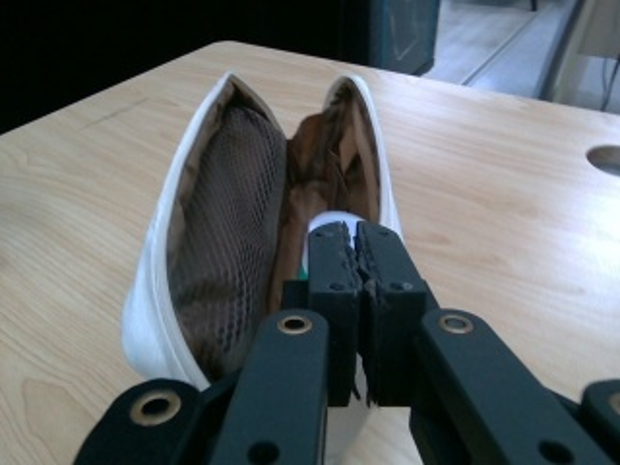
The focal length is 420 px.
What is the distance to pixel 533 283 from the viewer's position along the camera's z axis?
254 millimetres

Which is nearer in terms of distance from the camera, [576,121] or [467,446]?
[467,446]

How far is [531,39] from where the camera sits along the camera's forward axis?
2.29m

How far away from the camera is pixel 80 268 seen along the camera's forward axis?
11.62 inches

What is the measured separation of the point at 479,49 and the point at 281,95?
84.66 inches

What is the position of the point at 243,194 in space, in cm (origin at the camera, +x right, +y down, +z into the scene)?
(-3.5, -2.0, 22.1)

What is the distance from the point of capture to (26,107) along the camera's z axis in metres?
0.75

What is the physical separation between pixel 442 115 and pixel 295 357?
40.6 cm

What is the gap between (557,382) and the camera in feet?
0.68

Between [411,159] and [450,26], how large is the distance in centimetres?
260.4

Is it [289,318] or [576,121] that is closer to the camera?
[289,318]

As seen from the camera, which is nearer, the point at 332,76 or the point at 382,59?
the point at 332,76

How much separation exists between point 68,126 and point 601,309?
0.51m

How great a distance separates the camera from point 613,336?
0.22 metres

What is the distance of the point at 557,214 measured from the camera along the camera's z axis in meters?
0.30

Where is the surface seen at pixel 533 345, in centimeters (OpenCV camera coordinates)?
(12.0, 6.1, 22.4)

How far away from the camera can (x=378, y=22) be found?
1.44 metres

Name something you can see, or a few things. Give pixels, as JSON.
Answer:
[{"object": "white cap", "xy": [332, 217]}]
